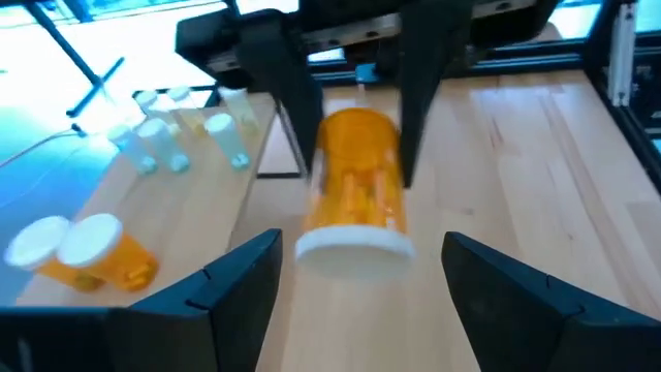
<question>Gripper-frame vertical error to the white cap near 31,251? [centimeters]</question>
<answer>Down by 8.1 cm</answer>
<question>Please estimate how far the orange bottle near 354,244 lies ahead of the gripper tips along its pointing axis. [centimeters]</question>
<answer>0.7 cm</answer>
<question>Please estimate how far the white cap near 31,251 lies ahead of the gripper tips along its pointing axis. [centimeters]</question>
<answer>13.3 cm</answer>
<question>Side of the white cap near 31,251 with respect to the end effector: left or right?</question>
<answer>Left</answer>
